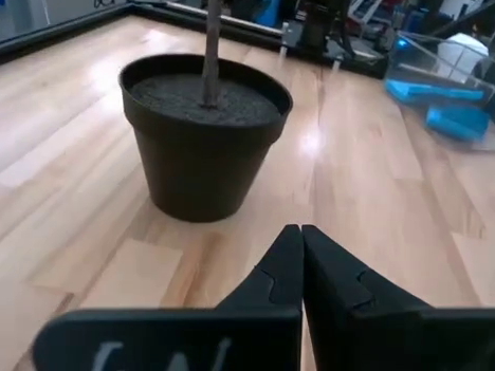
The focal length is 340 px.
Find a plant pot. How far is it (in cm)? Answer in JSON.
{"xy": [201, 158], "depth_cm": 21.4}
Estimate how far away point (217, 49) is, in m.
0.232
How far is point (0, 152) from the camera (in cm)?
28.6
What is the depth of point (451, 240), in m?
0.324
